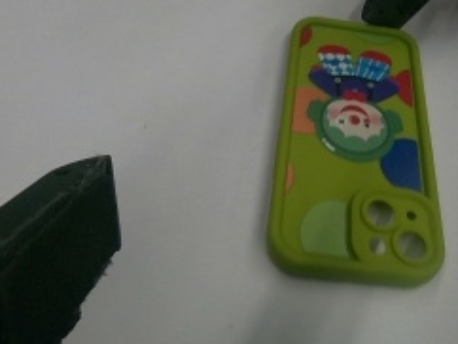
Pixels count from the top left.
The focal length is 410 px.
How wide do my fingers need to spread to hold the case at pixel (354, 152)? It measures about 7.3 centimetres.
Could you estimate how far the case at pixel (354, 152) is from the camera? The depth is 19.3 centimetres.
